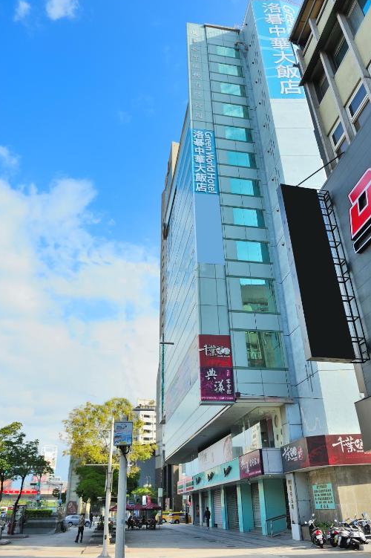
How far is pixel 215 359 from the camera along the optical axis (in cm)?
2832

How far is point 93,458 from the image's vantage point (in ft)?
120

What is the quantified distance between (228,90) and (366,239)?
33300 mm

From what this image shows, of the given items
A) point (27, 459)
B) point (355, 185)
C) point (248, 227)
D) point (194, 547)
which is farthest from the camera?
point (27, 459)

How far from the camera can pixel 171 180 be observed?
6331cm

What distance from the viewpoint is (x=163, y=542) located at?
92.1 ft

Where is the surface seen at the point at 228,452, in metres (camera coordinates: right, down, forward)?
(3.39, 13.72, 33.19)

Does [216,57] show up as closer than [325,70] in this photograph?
No

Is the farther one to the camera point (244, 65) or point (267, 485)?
point (244, 65)

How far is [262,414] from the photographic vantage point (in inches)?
1181

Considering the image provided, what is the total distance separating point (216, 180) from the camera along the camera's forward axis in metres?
36.5

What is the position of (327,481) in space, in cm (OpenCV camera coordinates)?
(759, 1078, 2234)

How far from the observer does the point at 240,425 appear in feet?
106

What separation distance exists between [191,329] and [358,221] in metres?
21.9

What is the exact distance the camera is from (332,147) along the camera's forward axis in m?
18.2

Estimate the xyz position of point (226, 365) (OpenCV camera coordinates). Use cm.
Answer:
(279, 587, 2823)

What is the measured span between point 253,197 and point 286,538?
2480 centimetres

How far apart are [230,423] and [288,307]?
10409 mm

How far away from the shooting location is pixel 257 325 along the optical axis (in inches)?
1181

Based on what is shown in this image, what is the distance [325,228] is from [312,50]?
897 centimetres

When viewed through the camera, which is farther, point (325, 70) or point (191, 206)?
point (191, 206)

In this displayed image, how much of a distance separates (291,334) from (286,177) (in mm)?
11783

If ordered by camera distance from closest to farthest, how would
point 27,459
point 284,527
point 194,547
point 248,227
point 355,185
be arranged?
point 355,185
point 194,547
point 284,527
point 248,227
point 27,459
